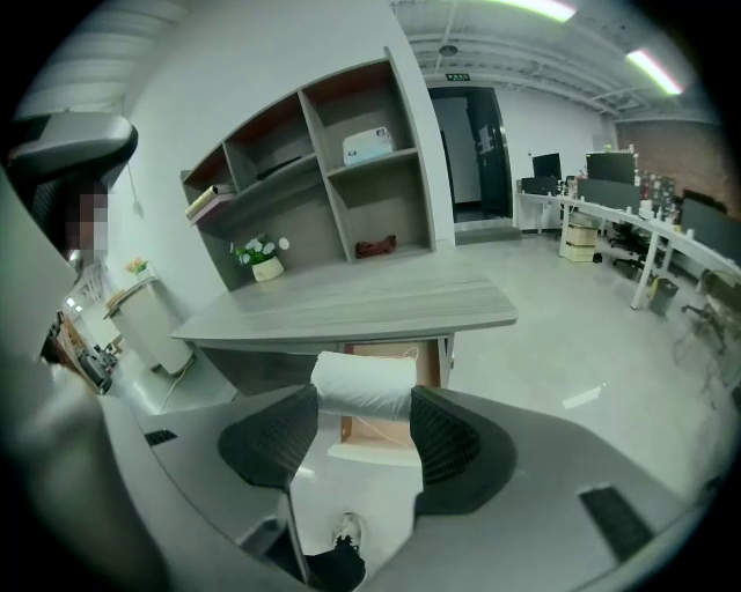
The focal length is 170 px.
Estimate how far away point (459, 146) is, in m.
2.542
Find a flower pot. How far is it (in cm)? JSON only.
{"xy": [269, 269], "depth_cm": 61.0}
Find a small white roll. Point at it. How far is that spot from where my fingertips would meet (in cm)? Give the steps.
Where the fingertips would meet: at (357, 380), depth ≈ 10.7 cm
Small white roll: at (353, 385), depth ≈ 7.6 cm
Forward = object depth - fingertip depth = 7.6 - 10.7 = -3.1 cm
Right of the fingertips ≈ 0.0 cm
Down from the fingertips ≈ -1.3 cm
Distance = √(forward² + right² + down²) = √((-3.1)² + 0.0² + (-1.3)²) = 3.4 cm
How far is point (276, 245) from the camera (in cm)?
63.7
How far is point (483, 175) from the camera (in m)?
2.474
